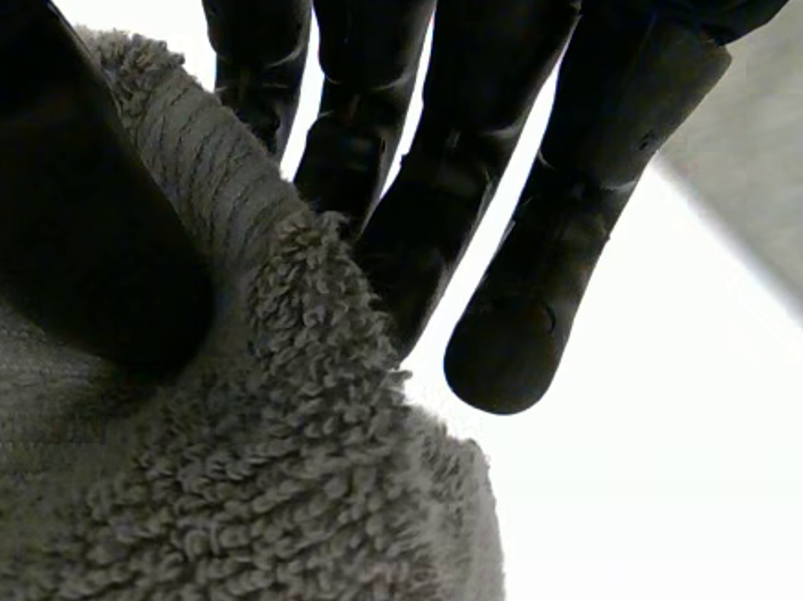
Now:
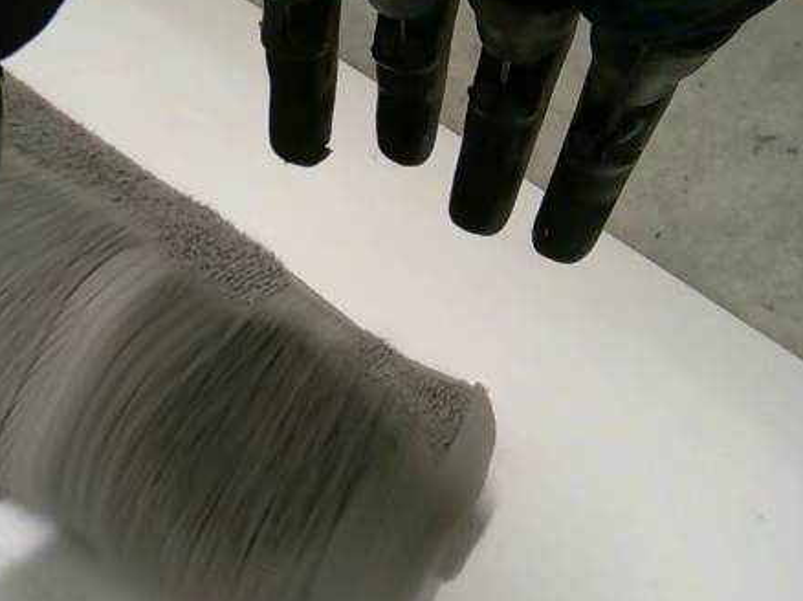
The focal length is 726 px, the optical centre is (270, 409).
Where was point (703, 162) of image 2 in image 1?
out of view
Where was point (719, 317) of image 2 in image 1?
out of view
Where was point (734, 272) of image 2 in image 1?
out of view
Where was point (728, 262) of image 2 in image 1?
out of view
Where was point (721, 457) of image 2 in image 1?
out of view
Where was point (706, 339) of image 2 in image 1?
out of view
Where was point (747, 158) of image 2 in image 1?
out of view
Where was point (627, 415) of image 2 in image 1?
out of view
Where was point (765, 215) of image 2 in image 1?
out of view
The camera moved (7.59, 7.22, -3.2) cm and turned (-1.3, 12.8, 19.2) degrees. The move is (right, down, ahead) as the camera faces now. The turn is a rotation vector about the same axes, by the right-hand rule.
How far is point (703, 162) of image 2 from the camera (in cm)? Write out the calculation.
Same point in image 1: out of view, so can't triangulate
Estimated depth ≈ 52.2 cm
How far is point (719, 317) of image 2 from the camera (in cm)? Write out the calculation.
Same point in image 1: out of view, so can't triangulate
Estimated depth ≈ 54.1 cm
